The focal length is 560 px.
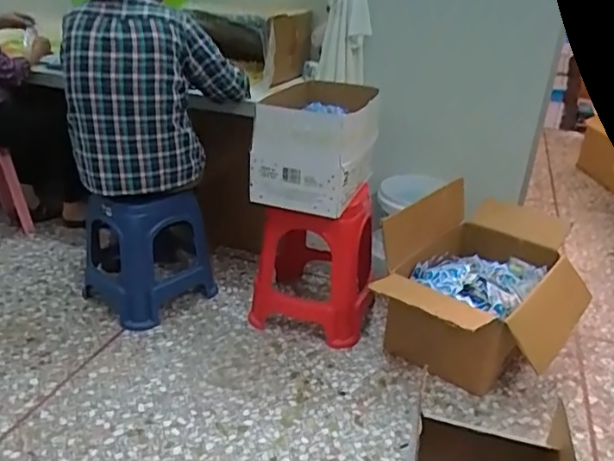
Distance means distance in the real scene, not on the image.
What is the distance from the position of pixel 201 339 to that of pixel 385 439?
668 millimetres

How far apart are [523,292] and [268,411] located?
3.187 ft

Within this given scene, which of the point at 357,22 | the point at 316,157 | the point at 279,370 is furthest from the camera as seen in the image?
the point at 357,22

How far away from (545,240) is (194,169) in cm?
132.1

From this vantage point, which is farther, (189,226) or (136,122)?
(189,226)

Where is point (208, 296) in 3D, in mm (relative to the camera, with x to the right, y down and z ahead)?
(-353, 236, 1985)

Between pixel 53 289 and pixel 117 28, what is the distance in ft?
3.132

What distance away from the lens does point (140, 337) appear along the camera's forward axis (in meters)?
1.760

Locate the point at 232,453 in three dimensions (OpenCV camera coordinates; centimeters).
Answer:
(-18.4, 55.1, 137.2)

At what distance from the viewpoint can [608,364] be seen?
1776 mm

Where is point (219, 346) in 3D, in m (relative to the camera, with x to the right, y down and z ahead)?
(-0.278, 0.369, 1.767)

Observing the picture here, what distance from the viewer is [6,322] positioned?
5.843 feet

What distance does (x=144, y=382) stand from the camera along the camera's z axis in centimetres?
157.6

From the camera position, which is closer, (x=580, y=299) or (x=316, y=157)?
(x=316, y=157)

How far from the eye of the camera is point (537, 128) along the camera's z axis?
218.5cm

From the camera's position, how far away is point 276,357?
1.705 m

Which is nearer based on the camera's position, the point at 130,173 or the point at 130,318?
the point at 130,173

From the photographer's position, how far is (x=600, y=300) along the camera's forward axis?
6.899ft

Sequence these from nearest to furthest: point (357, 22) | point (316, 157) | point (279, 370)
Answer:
point (316, 157)
point (279, 370)
point (357, 22)

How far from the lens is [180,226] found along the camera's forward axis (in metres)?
1.909

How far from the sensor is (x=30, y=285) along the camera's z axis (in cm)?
198.6

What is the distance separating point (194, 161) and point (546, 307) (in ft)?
3.684

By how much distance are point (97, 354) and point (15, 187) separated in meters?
1.045
